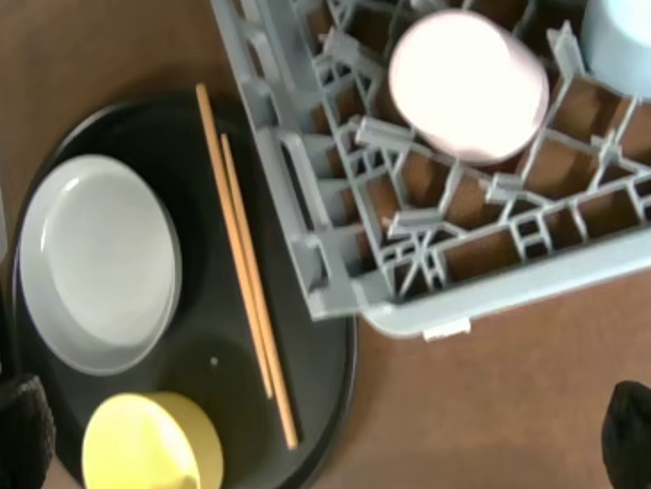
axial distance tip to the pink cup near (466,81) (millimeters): 199
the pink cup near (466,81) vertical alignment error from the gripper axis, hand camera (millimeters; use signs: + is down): -7
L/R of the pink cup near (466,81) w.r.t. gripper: right
